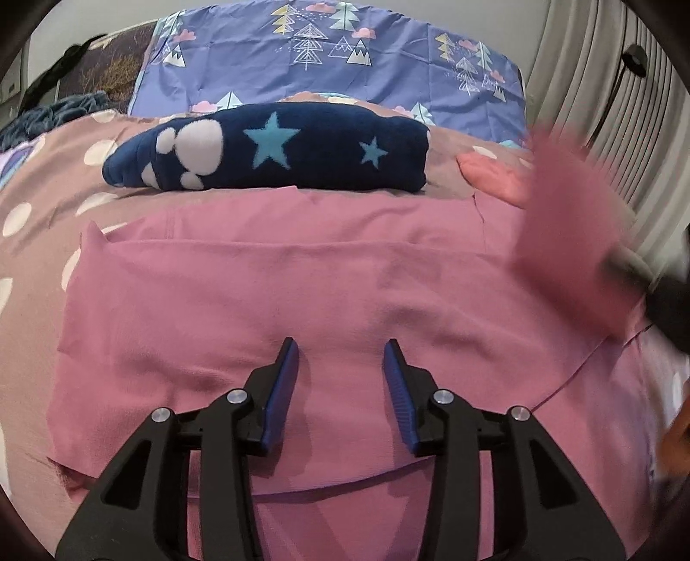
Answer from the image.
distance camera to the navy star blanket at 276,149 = 22.1 centimetres
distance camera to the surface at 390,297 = 13.9 centimetres
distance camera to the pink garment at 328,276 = 14.3 centimetres
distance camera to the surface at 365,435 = 9.2 centimetres
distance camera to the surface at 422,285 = 14.8 centimetres
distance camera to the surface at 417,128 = 21.9 centimetres
